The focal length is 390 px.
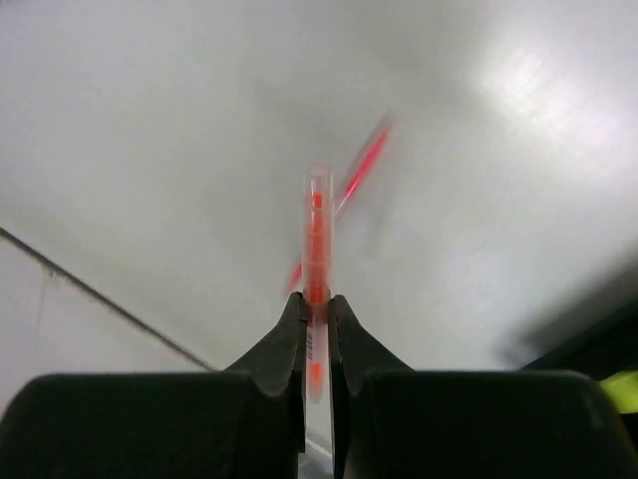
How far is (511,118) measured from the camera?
0.211 meters

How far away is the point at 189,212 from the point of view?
0.292 metres

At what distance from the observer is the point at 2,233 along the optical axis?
358 mm

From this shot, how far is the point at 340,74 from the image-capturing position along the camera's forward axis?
0.735ft

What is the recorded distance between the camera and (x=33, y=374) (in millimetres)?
439

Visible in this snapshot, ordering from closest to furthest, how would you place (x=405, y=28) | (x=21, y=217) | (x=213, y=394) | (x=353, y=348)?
1. (x=213, y=394)
2. (x=353, y=348)
3. (x=405, y=28)
4. (x=21, y=217)

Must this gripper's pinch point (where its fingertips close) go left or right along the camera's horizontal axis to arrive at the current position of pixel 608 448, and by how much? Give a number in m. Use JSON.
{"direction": "right", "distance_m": 0.025}

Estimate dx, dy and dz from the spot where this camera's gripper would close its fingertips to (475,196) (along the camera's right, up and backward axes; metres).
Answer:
(0.091, 0.050, -0.084)

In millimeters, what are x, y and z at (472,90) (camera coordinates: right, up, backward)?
(79, 83, -210)

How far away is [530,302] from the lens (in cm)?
25.2

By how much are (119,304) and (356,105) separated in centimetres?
28.0

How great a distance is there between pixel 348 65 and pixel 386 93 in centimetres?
2.7

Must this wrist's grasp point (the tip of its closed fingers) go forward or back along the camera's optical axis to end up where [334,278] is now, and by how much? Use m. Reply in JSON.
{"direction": "forward", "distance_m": 0.135}

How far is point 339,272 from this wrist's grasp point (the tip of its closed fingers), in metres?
0.133

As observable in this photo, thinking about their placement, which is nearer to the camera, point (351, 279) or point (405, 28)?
point (405, 28)

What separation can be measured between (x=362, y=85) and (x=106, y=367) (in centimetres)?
37.1

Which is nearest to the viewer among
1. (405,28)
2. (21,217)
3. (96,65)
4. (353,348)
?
(353,348)

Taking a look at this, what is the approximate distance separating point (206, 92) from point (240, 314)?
6.75 inches

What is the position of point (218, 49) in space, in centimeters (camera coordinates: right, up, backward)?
(-6.5, 11.8, -23.6)

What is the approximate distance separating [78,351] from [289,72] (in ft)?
1.167

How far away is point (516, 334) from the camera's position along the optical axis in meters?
0.265

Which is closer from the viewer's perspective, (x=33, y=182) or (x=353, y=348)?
(x=353, y=348)

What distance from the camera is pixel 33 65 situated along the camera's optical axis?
10.78 inches

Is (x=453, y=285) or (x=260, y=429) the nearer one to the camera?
(x=260, y=429)

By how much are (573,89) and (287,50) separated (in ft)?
0.508

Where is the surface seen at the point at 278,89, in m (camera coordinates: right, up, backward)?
(-0.029, 0.094, -0.236)

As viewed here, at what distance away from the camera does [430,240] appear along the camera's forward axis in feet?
0.828
